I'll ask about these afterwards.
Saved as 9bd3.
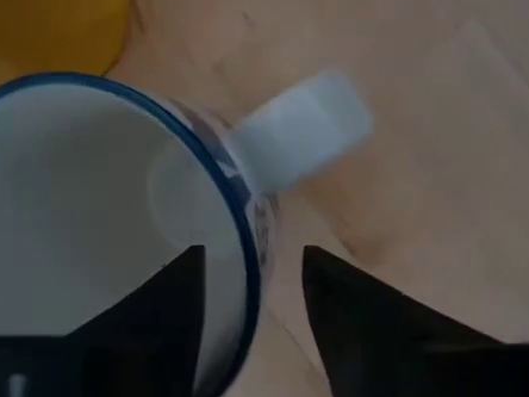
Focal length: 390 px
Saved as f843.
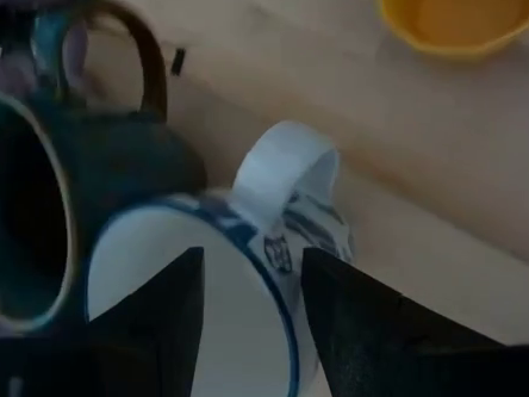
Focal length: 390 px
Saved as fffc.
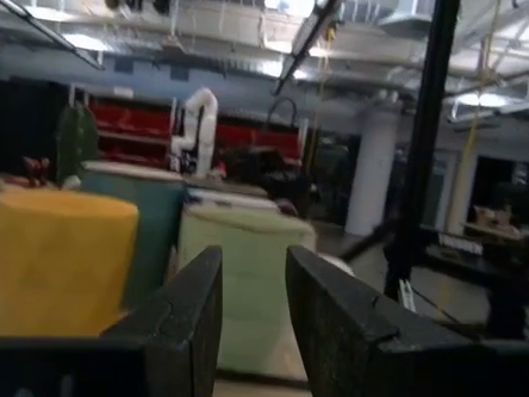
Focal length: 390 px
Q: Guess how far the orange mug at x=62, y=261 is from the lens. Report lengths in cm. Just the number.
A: 20.6
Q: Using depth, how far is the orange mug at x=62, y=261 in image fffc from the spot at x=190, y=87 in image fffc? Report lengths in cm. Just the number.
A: 459.8
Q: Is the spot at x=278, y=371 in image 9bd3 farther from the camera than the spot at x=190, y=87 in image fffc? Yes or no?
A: No
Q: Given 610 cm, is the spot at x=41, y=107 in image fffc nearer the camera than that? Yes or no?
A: Yes
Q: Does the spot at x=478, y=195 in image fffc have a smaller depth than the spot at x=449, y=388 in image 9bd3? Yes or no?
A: No
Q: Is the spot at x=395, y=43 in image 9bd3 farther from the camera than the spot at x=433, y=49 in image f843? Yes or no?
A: No
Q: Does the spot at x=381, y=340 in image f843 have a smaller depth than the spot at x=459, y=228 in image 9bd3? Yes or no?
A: Yes
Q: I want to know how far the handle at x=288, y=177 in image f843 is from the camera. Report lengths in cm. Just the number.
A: 12.0
